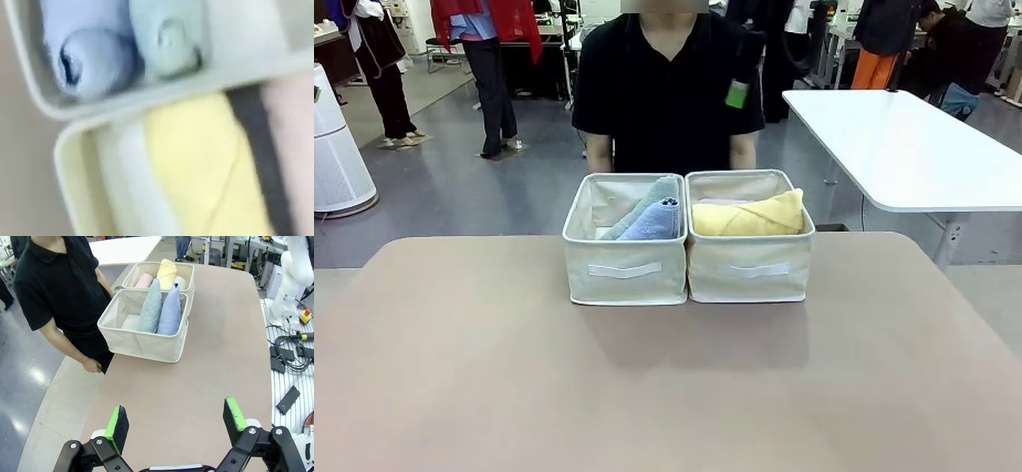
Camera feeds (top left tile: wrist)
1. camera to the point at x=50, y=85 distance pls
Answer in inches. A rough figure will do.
15in
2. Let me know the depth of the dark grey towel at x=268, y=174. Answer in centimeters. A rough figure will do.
42cm
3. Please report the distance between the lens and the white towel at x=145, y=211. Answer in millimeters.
440mm
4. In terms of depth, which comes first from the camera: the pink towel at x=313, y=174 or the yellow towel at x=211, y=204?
The yellow towel
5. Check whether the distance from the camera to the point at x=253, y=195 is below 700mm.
Yes
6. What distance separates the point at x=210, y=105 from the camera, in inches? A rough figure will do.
14in
